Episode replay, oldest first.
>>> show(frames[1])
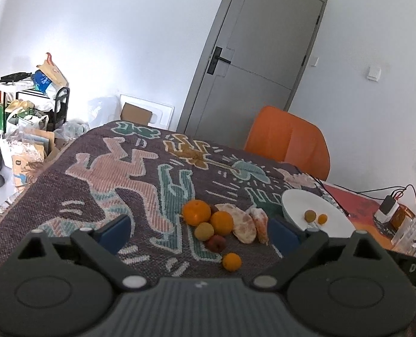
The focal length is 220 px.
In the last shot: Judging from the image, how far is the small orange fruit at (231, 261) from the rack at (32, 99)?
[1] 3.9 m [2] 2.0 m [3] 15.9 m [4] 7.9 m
2
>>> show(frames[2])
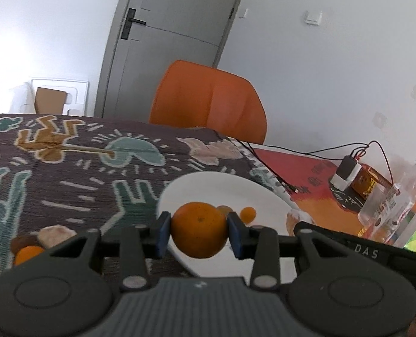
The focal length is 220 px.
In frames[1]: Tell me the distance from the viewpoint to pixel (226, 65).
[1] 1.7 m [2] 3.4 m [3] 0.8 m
1
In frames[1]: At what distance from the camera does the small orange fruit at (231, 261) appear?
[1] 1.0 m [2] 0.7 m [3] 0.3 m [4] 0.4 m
3
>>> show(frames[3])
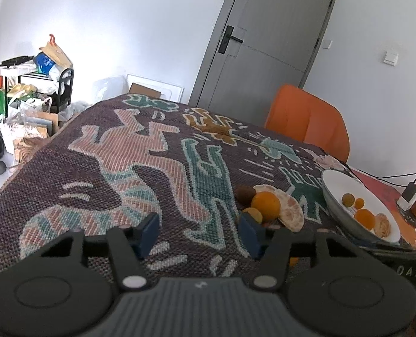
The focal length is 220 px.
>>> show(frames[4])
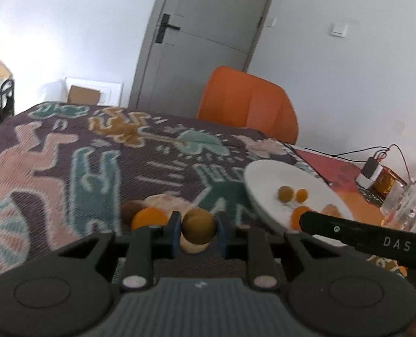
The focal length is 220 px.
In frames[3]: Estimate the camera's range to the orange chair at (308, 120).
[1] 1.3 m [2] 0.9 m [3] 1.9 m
2
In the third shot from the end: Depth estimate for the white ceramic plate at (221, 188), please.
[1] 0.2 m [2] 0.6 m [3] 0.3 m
3
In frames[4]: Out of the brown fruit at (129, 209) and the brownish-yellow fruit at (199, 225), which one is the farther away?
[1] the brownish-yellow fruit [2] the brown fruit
2
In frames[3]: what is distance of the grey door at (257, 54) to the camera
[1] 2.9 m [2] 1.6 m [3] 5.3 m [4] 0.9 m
2
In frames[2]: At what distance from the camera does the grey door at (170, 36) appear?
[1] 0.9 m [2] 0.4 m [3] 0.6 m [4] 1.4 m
4
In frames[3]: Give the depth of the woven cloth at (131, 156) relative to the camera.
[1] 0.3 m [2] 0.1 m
1
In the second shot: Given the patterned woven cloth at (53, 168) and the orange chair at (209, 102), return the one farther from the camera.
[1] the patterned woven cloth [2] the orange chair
2
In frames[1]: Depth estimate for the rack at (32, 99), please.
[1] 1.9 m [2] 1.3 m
2
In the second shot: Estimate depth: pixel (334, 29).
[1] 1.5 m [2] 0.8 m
2
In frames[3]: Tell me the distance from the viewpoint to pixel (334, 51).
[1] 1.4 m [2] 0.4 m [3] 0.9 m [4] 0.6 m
1
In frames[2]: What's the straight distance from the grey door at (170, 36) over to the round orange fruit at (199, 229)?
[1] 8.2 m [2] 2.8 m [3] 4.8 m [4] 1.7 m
4
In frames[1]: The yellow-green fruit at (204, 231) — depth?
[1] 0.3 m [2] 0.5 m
1
